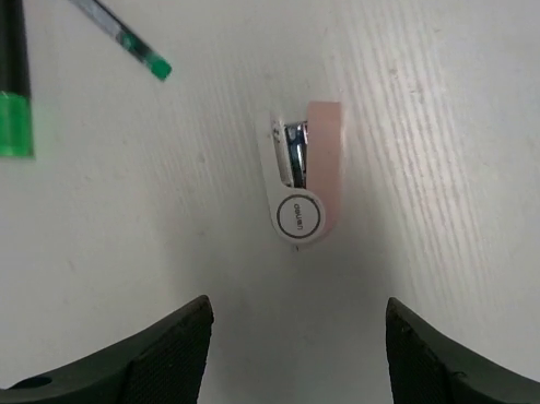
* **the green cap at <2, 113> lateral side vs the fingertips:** Left
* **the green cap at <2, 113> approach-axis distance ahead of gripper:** 4in
